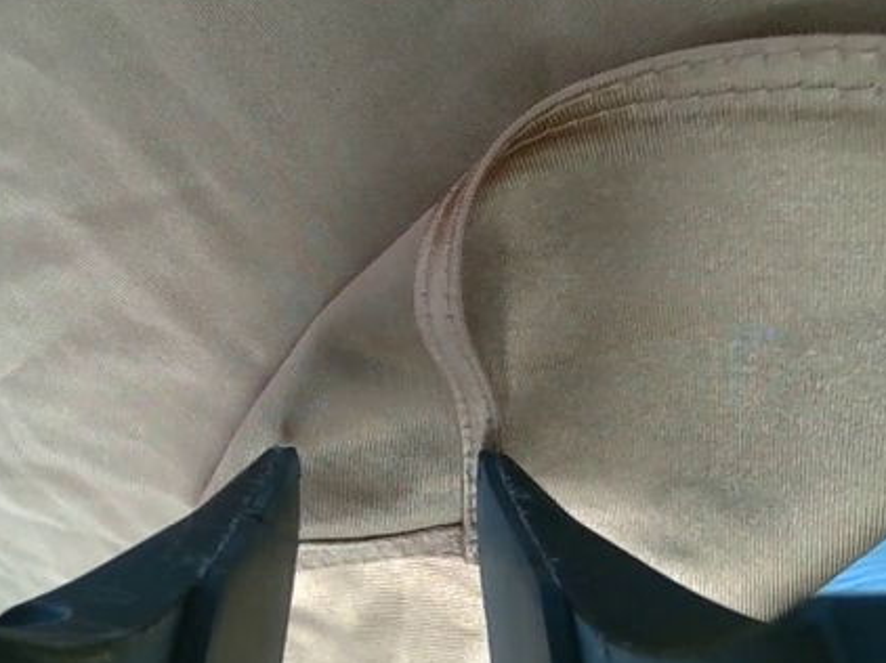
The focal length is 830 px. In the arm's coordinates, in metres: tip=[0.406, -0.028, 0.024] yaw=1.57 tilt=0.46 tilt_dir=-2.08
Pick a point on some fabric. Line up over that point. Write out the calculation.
Fabric: at (99, 147)
Going straight down, the gripper lands at: (402, 443)
Gap right in the image ≈ -0.059 m
Gap up in the image ≈ 0.048 m
Image right, in the arm's axes = (cos(yaw), sin(yaw)) = (cos(1.57), sin(1.57)) = (0.001, 1.000)
Image up, in the arm's axes = (-sin(yaw), cos(yaw)) = (-1.000, 0.001)
Move = gap right · image right + gap up · image up = -0.059 · (0.001, 1.000) + 0.048 · (-1.000, 0.001) = (-0.048, -0.059) m
New position = tip + move = (0.406, -0.028) + (-0.048, -0.059) = (0.358, -0.087) m
Length of the move = √((-0.048)² + (-0.059)²) = 0.076 m
Already lined up (within 0.02 m)? 0.076 ≥ 0.02, so no
